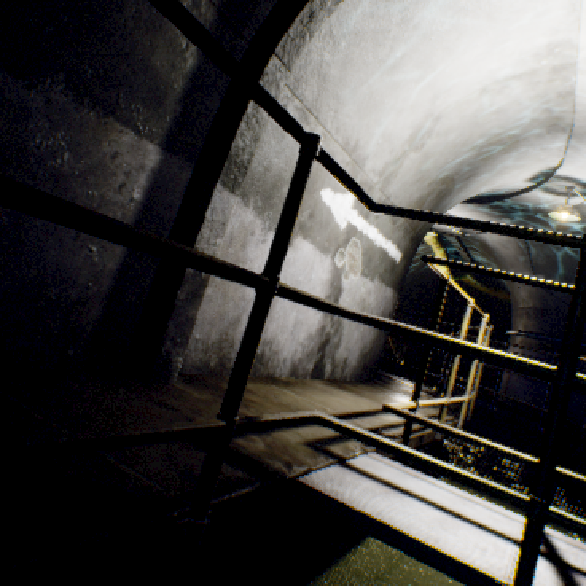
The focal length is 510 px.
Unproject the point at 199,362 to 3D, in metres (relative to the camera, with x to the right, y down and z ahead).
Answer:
(-0.69, 0.48, 3.88)

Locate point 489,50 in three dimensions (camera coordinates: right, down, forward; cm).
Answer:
(191, -237, 466)

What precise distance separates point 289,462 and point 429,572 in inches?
103

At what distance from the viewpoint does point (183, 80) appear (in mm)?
2899

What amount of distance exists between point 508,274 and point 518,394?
9706mm

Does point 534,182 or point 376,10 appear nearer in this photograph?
point 376,10

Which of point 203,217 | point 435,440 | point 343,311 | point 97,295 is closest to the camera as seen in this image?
point 343,311

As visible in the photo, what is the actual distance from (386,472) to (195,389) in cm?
127

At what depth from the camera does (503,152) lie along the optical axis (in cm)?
690

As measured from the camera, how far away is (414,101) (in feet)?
16.4

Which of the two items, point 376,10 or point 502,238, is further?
point 502,238

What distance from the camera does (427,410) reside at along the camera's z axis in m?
6.14

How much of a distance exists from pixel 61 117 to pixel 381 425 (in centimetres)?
314

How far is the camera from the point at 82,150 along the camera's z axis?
2.50 metres

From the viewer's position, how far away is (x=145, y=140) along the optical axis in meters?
2.82

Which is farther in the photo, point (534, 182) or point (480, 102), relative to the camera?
point (534, 182)

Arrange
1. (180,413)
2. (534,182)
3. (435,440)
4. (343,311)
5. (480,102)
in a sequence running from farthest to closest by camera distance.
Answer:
(534,182), (480,102), (435,440), (180,413), (343,311)

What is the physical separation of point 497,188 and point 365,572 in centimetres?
691

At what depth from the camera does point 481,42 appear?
4.53 meters

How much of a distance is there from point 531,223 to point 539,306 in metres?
2.06

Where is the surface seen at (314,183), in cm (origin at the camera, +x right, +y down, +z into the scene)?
(19, -102, 458)

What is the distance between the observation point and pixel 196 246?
10.3 ft

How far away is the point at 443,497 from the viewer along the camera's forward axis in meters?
2.74
